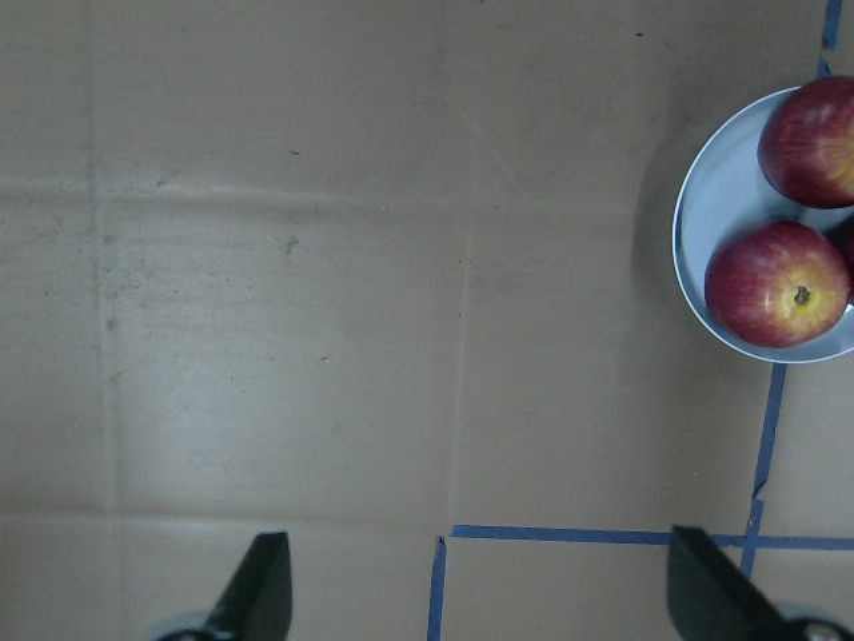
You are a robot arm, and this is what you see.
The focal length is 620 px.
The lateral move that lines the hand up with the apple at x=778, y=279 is 19.3 centimetres right.
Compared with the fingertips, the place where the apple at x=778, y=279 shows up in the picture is higher.
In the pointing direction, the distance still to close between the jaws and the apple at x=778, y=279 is 20.9 centimetres.
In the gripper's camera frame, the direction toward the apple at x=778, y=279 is up.
